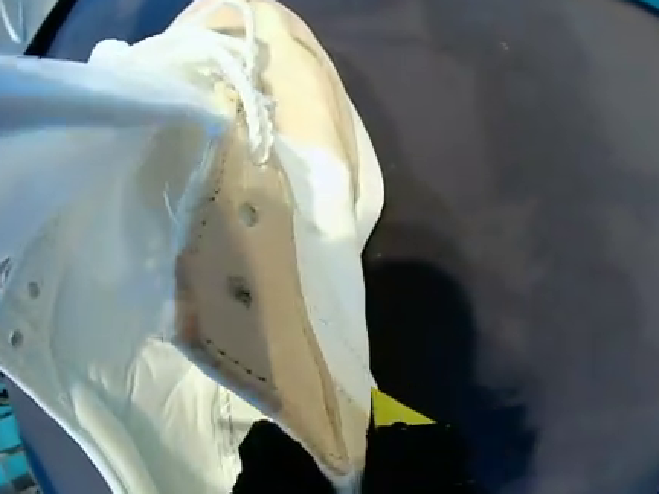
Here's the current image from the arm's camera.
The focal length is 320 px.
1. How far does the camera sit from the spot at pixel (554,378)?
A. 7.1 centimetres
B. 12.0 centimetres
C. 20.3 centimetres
B
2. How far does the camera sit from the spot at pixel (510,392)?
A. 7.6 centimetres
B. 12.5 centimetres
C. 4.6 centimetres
B
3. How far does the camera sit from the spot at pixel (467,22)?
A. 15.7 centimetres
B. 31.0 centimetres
A
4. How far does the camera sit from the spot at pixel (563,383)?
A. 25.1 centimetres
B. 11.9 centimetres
B
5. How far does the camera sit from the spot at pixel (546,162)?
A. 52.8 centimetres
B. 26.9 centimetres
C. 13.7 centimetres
C
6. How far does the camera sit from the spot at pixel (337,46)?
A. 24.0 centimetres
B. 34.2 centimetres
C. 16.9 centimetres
C
